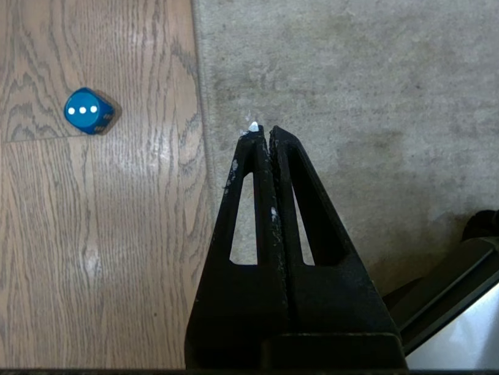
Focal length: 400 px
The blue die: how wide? About 59 millimetres.
